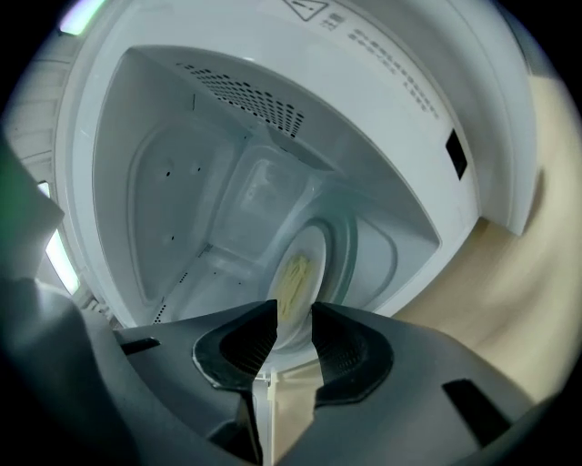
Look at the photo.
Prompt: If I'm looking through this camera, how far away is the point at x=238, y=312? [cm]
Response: 7.2 cm.

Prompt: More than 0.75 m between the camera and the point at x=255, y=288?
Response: No.

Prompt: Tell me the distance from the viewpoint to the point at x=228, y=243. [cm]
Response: 34.2 cm.

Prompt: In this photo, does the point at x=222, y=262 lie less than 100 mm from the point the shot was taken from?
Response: No.

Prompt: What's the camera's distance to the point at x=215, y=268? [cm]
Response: 30.5 cm.

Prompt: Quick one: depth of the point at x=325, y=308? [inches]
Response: 3.6 in.

